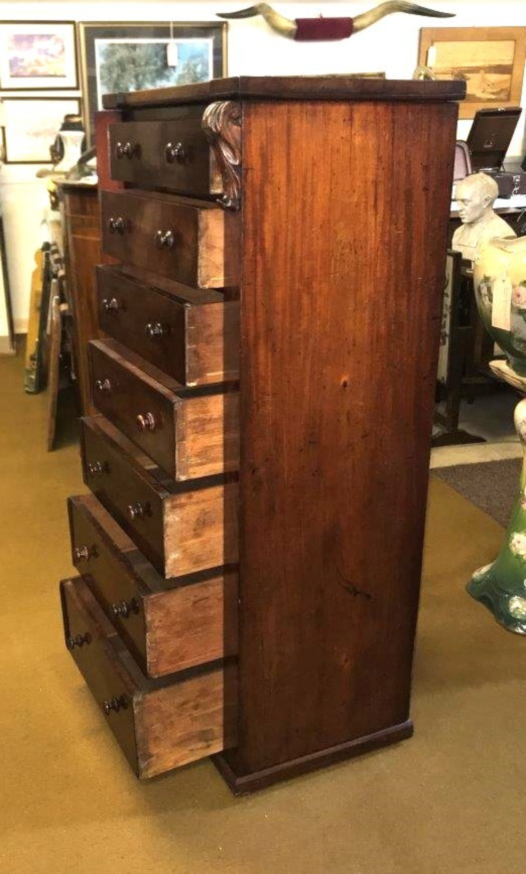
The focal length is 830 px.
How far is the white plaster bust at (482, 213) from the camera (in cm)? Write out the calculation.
Opposite edges: (471, 174), (471, 263)
Actual size ≈ 33.2 cm
Apparent size = 263 - 174 = 89 px
Depth = focal length · actual size / apparent size = 830 · 33.2 / 89 = 309.6 cm
